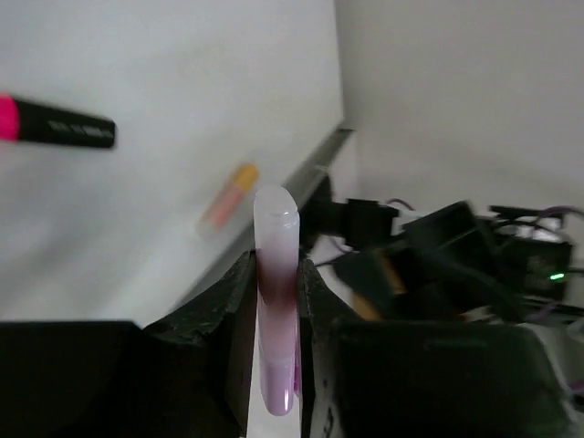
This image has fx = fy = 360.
Query: Estimate the camera's range to pixel (191, 152).
[1] 59.8 cm
[2] 37.2 cm
Result: 2
Query: Hey, which is nearer the camera, pixel (373, 208) or pixel (322, 98)?
[1] pixel (373, 208)
[2] pixel (322, 98)
Result: 1
Query: Tell me the distance from the viewpoint to pixel (563, 40).
[1] 28.8 cm
[2] 59.8 cm
[3] 41.5 cm
[4] 86.2 cm
Result: 2
Query: quick check: pixel (94, 118) or pixel (547, 71) closer to cam?
[1] pixel (94, 118)
[2] pixel (547, 71)
Result: 1
Query: What's the distance to pixel (229, 313) from the camera position?
[1] 8.4 cm
[2] 18.5 cm
[3] 40.5 cm
Result: 1
Query: Can you measure pixel (229, 313) to pixel (94, 118)?
[1] 8.4 cm
[2] 24.0 cm
[3] 12.0 cm
[4] 17.0 cm
Result: 2
